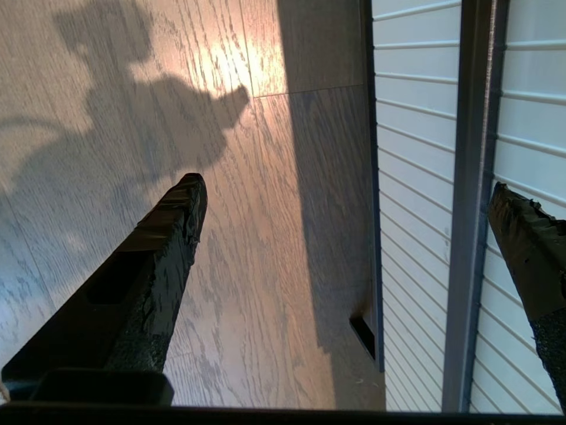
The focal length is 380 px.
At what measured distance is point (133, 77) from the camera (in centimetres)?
38.3

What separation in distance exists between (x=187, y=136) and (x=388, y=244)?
0.238 meters

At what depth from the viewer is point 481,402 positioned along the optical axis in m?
0.248

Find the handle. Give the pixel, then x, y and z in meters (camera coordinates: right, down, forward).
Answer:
(469, 207), at (0.104, -0.003, 0.203)

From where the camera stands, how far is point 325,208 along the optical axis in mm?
486

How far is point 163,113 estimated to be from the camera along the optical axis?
15.77 inches

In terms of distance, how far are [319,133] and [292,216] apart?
0.109 m

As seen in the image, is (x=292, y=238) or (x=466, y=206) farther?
(x=292, y=238)

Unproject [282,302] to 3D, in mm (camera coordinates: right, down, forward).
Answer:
(1, 123, 521)

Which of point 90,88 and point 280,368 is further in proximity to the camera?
point 280,368

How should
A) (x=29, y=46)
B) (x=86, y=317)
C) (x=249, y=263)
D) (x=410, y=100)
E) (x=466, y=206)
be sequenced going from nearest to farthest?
(x=86, y=317) → (x=466, y=206) → (x=410, y=100) → (x=29, y=46) → (x=249, y=263)

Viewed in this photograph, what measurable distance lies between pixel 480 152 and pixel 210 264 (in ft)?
1.174

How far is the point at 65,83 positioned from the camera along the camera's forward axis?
1.220 feet

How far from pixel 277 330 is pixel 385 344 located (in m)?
0.167

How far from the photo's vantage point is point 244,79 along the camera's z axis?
407 mm

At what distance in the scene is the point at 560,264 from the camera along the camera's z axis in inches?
3.45

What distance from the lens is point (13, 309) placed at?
438mm

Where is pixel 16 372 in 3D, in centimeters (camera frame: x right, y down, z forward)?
(-4.3, 2.6, 6.5)
